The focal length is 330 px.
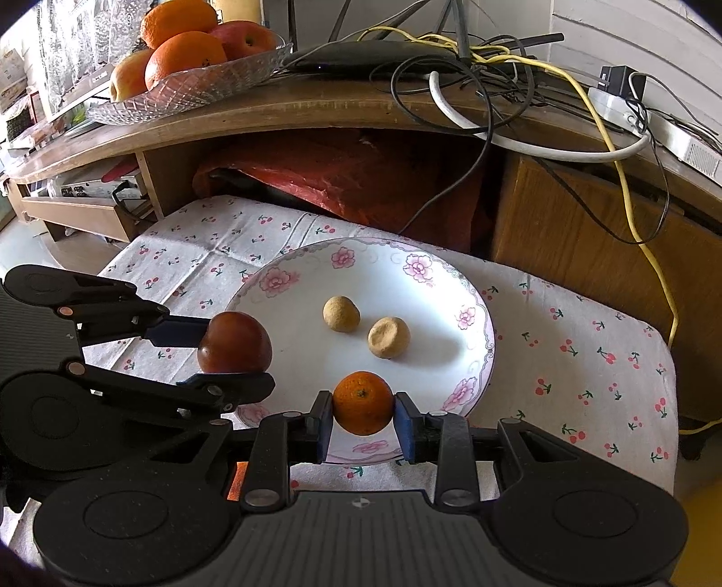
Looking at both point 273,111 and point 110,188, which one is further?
point 110,188

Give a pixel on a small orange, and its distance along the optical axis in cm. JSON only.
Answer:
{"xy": [363, 402], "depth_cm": 13.9}

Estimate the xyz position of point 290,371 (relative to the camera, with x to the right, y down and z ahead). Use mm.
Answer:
(-48, 36, 221)

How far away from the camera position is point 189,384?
128mm

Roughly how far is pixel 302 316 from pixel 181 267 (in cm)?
15.9

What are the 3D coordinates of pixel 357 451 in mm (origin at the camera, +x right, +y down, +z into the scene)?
(-3, 70, 166)

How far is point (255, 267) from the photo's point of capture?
29.7 centimetres

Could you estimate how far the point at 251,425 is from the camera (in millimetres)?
170

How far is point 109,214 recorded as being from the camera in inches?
12.51

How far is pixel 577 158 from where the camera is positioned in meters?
0.166

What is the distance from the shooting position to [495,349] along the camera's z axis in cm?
19.1

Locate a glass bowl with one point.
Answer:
(217, 81)

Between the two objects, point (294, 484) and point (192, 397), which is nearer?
point (192, 397)

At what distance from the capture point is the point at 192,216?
0.361 m

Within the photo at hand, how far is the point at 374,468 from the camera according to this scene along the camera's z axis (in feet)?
0.597

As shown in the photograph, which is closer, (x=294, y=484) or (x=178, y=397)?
(x=178, y=397)

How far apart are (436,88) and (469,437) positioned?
0.737 ft

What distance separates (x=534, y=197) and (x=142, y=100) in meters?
0.350

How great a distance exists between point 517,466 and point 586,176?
229mm
